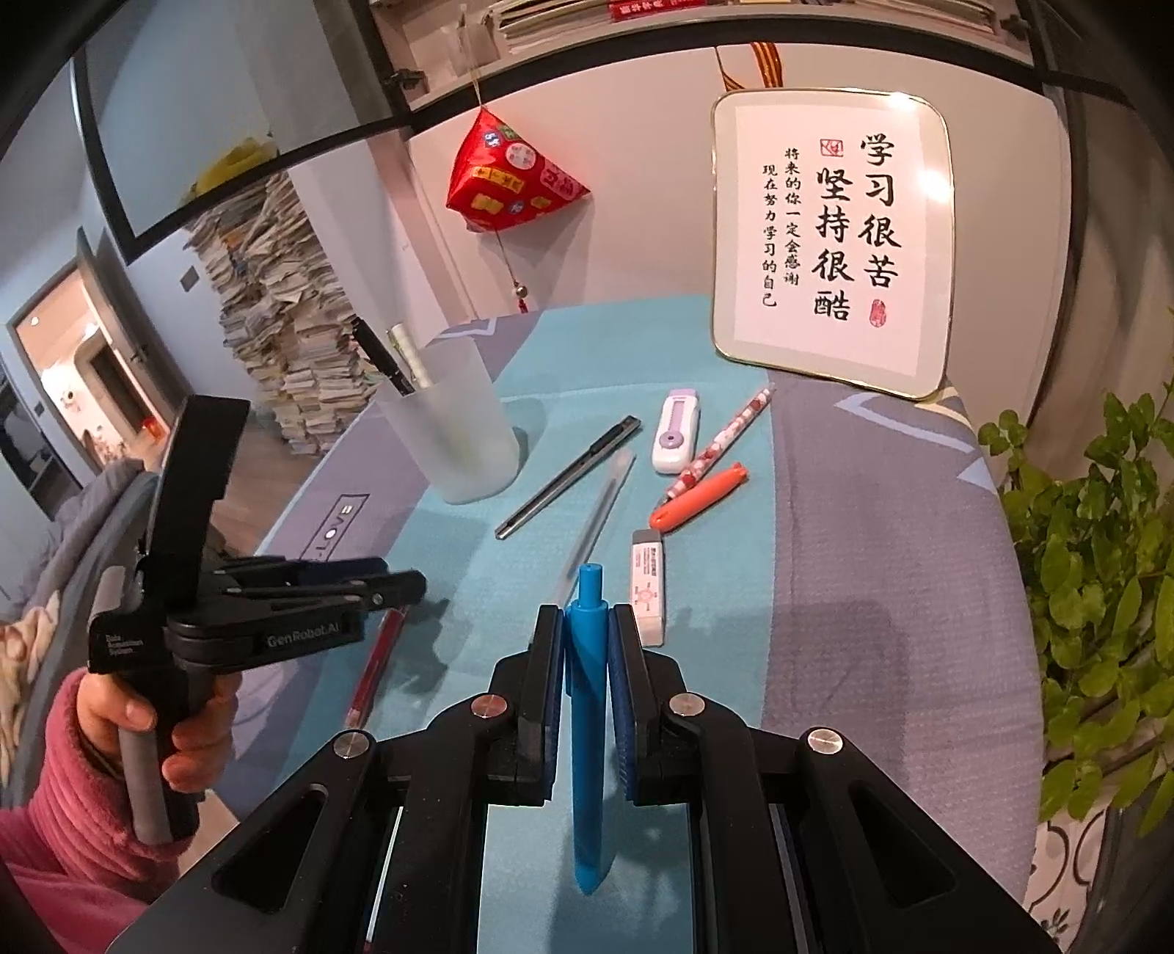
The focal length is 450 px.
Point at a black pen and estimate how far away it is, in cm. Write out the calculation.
Pixel: (629, 425)
Edge pixels: (495, 537), (637, 419)
Size in pixels = √((637 - 495)² + (537 - 419)²) = 185 px
Physical size ≈ 12.6 cm
Depth = focal length × physical size / size in pixels = 450 × 12.6 / 185 = 30.6 cm
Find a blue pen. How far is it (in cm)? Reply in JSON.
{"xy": [588, 610], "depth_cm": 11.5}
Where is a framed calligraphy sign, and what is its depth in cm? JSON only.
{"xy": [833, 227], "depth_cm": 24.9}
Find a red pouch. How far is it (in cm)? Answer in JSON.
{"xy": [503, 183], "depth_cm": 48.0}
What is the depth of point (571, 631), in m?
0.115
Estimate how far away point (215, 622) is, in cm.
11.3
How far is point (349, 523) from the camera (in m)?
0.339
